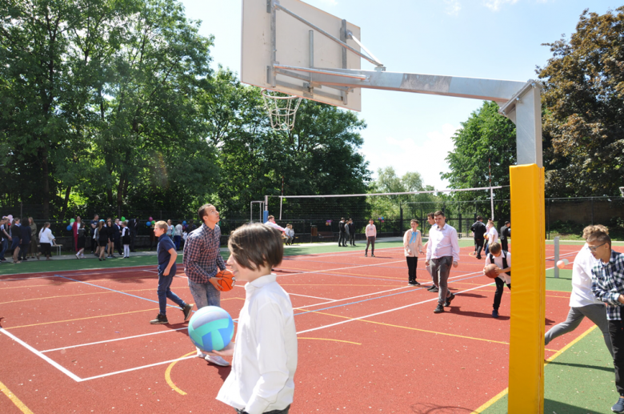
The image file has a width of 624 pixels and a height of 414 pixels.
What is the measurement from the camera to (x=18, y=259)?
61.0ft

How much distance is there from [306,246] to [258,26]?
2455 cm

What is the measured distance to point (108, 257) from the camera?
68.7ft

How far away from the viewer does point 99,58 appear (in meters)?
26.2

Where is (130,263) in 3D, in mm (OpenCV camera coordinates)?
(-8015, 2466, 18578)

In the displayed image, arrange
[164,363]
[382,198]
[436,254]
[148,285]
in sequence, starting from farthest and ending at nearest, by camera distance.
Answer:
[382,198], [148,285], [436,254], [164,363]

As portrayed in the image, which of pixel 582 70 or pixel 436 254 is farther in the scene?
pixel 582 70

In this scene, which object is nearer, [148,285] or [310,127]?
[148,285]

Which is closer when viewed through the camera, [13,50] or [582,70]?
[13,50]

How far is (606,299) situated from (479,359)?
6.45ft

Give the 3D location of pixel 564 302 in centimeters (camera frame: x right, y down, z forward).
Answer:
(572, 216, 955)

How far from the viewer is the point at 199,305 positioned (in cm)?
593

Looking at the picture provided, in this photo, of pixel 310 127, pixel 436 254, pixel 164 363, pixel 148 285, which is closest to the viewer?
pixel 164 363

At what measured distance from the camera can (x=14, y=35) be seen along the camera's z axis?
24172 millimetres

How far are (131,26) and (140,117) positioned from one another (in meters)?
6.07

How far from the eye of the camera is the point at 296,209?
130ft

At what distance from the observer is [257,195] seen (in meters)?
41.3

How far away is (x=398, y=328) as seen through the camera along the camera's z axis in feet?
23.9

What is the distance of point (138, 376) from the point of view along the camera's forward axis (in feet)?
16.6

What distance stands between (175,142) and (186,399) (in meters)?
28.2

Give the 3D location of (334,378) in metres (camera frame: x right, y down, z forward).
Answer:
(0.26, 2.03, 5.00)

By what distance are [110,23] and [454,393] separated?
30.3 meters

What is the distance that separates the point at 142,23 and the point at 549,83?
102 ft
